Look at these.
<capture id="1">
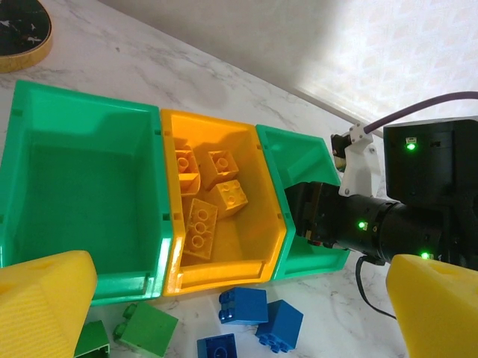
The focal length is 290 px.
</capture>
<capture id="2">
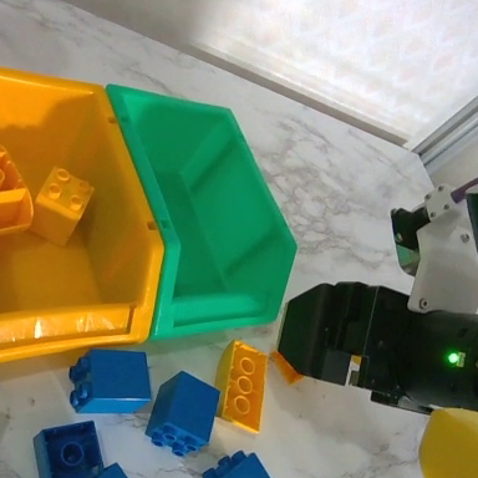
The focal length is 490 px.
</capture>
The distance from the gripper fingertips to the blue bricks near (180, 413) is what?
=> 21.7 cm.
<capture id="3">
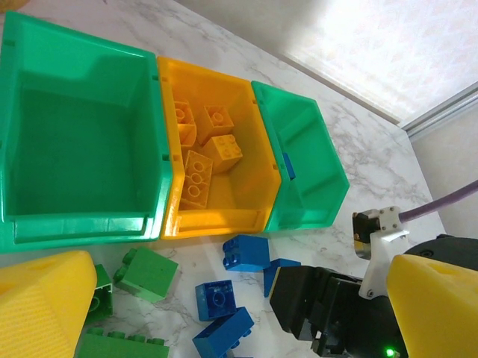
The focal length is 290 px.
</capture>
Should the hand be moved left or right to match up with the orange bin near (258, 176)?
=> Right.
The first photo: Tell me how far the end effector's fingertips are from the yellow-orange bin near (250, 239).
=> 24.7 cm.
